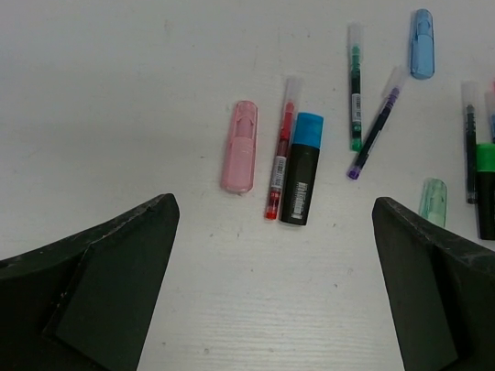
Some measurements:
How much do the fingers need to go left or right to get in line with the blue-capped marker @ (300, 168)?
1.7 cm to the right

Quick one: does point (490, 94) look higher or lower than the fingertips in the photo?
Higher

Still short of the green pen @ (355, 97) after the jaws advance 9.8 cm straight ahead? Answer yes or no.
Yes

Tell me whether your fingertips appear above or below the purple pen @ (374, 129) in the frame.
Below

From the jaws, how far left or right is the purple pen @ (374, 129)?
9.4 cm to the right

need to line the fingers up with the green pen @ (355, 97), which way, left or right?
Right

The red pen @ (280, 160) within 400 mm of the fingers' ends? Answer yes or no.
Yes

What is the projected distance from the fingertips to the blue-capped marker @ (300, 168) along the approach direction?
12.2 cm

